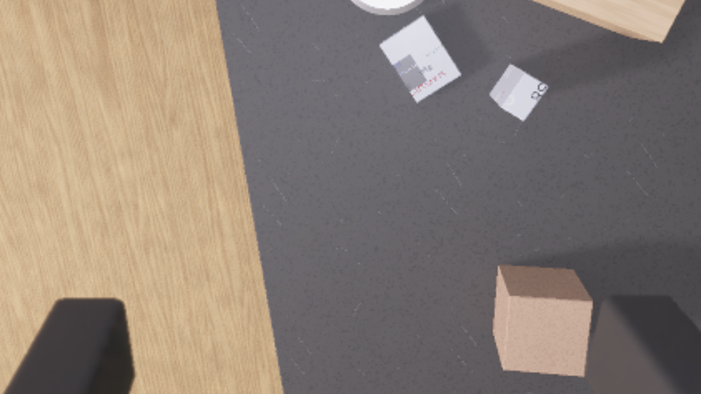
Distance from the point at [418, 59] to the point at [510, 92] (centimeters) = 8.2
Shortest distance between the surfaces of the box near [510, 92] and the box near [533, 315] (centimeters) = 14.0
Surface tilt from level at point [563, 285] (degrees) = 90
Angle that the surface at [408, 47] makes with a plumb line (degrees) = 90
